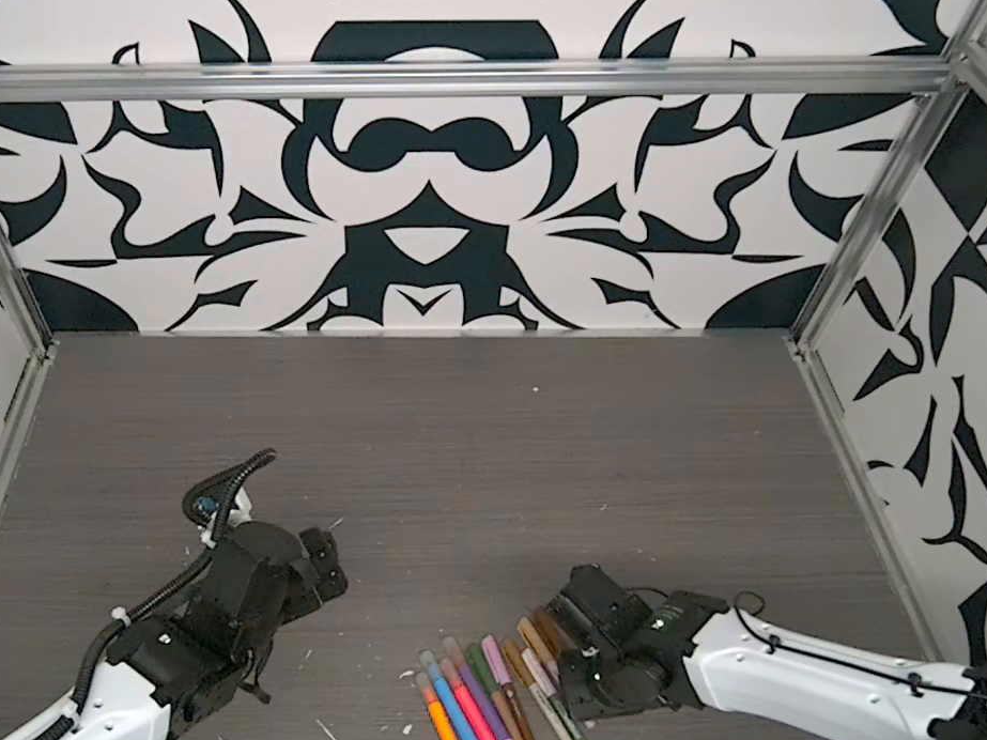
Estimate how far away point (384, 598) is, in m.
0.967
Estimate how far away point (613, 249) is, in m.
1.164
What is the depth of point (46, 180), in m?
1.071
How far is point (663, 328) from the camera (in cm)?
127.3
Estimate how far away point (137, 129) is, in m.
1.013
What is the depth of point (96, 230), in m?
1.138
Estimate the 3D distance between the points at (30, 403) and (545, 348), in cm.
78.9
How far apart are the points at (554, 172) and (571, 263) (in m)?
0.149
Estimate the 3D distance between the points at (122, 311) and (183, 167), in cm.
28.2
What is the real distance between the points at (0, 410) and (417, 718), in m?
0.751
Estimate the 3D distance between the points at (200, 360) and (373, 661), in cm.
55.4
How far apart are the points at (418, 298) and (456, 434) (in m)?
0.237
